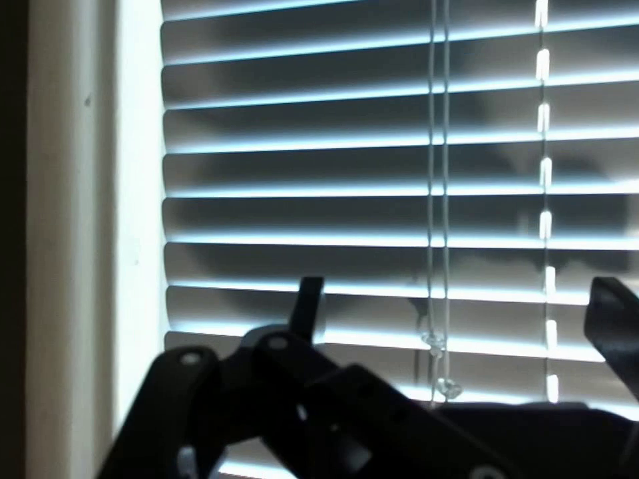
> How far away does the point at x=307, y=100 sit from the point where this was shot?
Around 26.5 cm
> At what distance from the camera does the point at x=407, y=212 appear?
Around 25.0 cm
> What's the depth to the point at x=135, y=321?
Around 26.8 cm
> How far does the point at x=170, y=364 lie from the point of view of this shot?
Around 10.8 cm
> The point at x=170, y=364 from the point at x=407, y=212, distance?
Around 16.7 cm
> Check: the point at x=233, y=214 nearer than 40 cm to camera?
Yes
